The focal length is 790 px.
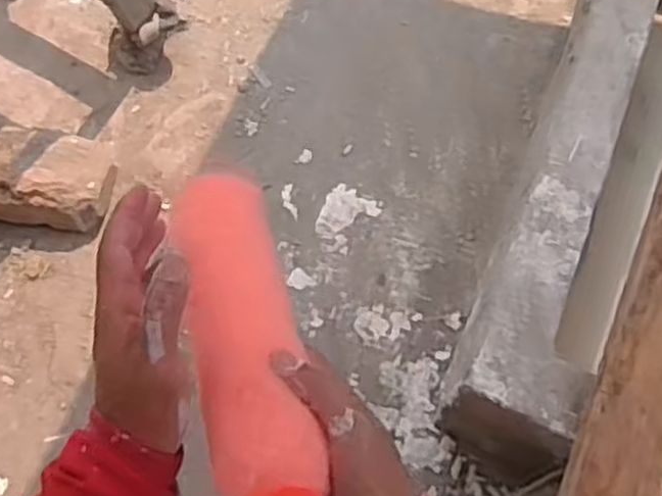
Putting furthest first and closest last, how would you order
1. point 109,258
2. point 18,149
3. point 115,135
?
point 115,135 → point 18,149 → point 109,258

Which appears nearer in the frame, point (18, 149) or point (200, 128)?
point (18, 149)

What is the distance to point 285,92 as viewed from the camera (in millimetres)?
1697

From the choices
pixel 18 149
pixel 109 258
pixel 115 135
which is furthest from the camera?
pixel 115 135

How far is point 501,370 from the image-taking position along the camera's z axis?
3.957 feet

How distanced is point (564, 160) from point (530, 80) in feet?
1.525

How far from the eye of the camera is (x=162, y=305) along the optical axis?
41.6cm

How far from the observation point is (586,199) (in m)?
1.317

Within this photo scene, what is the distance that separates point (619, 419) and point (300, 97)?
35.30 inches

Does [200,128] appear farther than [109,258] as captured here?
Yes

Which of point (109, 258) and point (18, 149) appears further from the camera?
point (18, 149)

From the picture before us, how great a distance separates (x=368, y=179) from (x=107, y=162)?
0.526m

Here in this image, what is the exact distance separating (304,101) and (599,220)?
632mm

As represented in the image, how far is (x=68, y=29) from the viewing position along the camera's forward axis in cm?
173.2

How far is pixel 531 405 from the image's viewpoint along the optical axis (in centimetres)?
118.8

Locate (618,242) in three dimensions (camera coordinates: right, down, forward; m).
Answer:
(0.528, -0.018, 1.546)

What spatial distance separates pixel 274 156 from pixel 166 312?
1.243 m

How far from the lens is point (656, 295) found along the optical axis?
1.205 m

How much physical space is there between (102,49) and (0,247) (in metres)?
0.503

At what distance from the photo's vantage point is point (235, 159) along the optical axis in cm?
162.7

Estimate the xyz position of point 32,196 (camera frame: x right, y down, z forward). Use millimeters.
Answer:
(-562, -97, 1447)

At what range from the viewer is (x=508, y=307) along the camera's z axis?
1233mm

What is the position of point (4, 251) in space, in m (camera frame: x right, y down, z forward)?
(-0.643, 0.007, 1.524)
